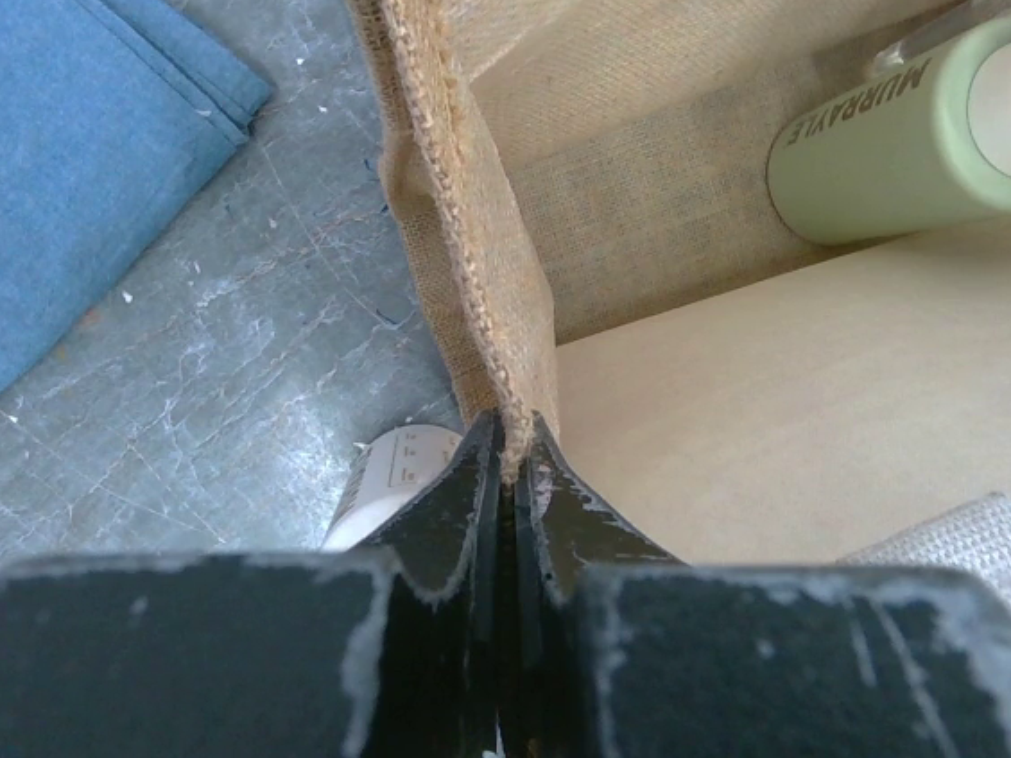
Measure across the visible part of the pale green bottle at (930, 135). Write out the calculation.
Real size ≈ 6.4 cm
Edge pixels: (917, 57), (946, 225)
Size in the image = sqrt((946 - 917)^2 + (225 - 57)^2) = 170 px
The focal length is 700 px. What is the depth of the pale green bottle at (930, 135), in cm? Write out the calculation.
Depth = focal length * real size / size in the image = 700 * 6.4 / 170 = 26.4 cm
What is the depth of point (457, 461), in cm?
11.0
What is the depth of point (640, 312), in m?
0.349
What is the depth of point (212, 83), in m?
0.293
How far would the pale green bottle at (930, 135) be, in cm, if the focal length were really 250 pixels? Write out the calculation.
Depth = focal length * real size / size in the image = 250 * 6.4 / 170 = 9.4 cm
